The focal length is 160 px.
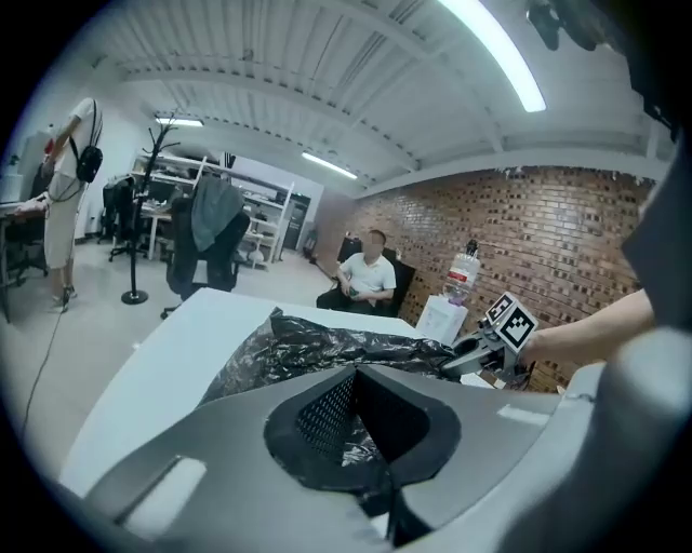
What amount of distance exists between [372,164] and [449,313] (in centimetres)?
318.8

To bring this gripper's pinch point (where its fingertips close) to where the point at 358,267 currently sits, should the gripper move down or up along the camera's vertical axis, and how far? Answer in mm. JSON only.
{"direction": "up", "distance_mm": 163}

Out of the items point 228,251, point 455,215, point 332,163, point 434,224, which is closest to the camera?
point 228,251

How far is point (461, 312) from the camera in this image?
1244 millimetres

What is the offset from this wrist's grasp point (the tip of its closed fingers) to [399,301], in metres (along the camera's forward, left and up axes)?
(1.961, -0.662, -0.251)

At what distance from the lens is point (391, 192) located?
9.412ft

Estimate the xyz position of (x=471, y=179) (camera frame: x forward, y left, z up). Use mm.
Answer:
(1484, -1469, 1181)

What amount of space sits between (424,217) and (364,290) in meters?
1.452

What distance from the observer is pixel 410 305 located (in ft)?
6.595

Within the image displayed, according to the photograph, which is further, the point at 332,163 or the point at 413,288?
the point at 332,163

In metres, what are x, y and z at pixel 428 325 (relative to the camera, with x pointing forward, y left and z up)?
(1.360, -0.728, -0.426)

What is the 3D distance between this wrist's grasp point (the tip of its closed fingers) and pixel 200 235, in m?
1.052

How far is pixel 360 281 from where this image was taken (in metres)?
1.524

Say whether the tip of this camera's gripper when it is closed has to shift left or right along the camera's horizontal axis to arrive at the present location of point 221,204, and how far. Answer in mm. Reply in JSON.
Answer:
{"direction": "left", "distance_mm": 726}

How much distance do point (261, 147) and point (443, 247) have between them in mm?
4107

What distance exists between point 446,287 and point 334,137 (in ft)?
9.859

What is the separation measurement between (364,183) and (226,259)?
3676mm

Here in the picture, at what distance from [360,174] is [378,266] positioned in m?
3.134

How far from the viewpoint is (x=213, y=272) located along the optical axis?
0.925 meters

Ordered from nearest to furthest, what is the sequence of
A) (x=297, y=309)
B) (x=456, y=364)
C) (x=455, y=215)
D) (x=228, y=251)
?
(x=456, y=364) → (x=297, y=309) → (x=228, y=251) → (x=455, y=215)

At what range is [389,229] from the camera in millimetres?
2709

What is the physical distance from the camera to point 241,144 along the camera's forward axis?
2.622m

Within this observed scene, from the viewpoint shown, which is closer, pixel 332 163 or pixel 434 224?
pixel 434 224

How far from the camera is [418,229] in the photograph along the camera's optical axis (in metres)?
2.132

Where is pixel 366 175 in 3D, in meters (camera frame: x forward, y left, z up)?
(3.497, -0.420, 2.475)

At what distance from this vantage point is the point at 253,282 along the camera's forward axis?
2393 millimetres

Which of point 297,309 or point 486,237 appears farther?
point 486,237
